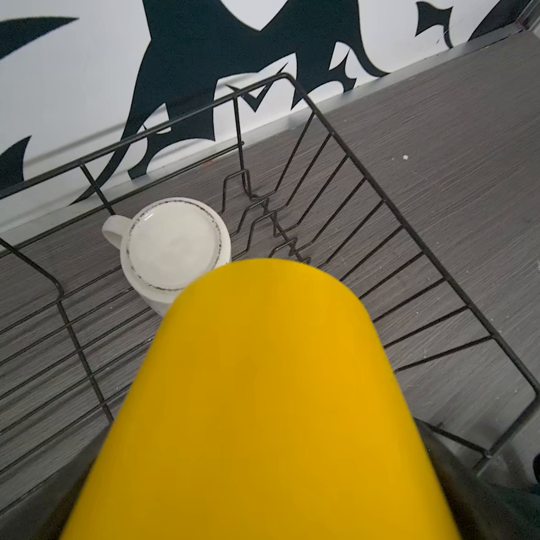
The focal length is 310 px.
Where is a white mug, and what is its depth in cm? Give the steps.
Position in the image: (174, 251)
Edges: (124, 276), (209, 206)
Span in the image = √((209 − 124)² + (276 − 206)²) = 110 px
Actual span ≈ 8.1 cm
Depth = focal length × actual span ÷ span in the image = 310 × 8.1 ÷ 110 = 22.8 cm
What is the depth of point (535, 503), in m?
0.228
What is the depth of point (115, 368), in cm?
29.7
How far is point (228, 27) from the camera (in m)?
0.315
